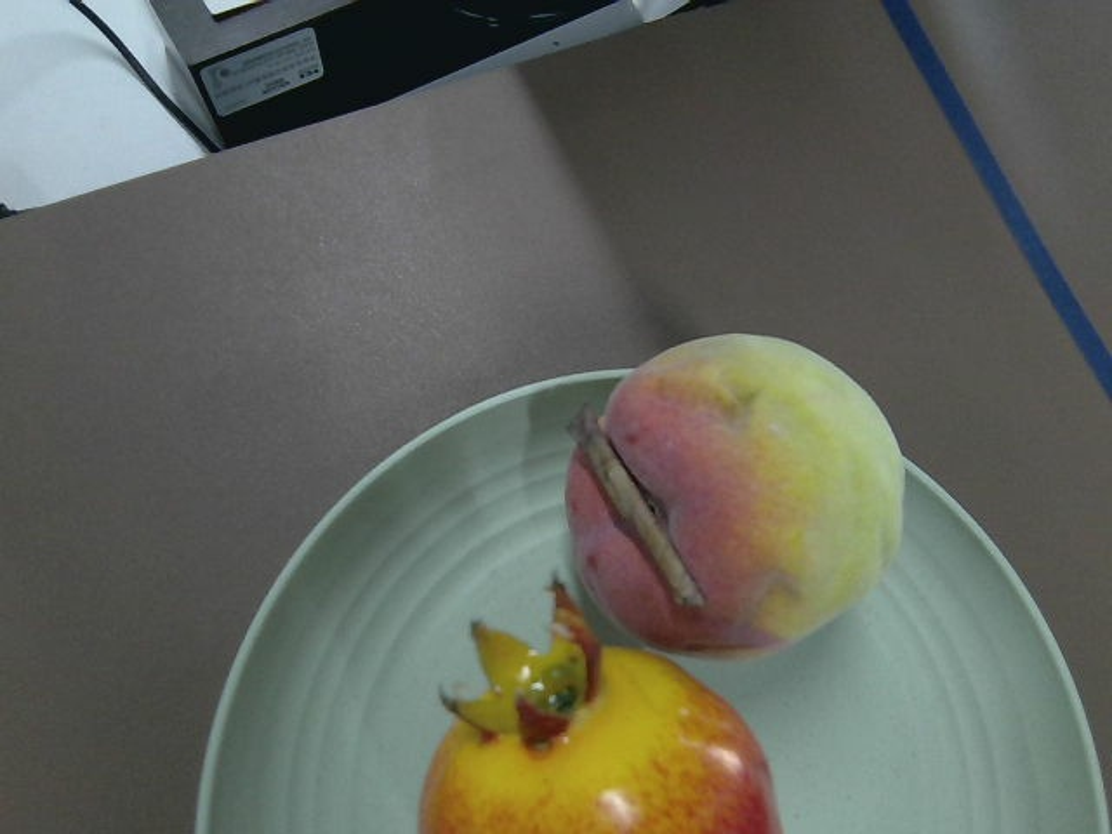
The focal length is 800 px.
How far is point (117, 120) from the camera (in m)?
0.379
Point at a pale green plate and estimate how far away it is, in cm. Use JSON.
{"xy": [925, 716], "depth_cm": 23.3}
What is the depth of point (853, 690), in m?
0.237
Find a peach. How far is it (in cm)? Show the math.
Location: (761, 459)
Opposite edges: (567, 488), (900, 500)
Span in pixels = √((900 − 567)² + (500 − 488)²) = 333 px
Real span ≈ 7.8 cm
Distance = focal length × real span / span in pixels = 800 × 7.8 / 333 = 18.7 cm
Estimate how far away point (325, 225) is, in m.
0.269
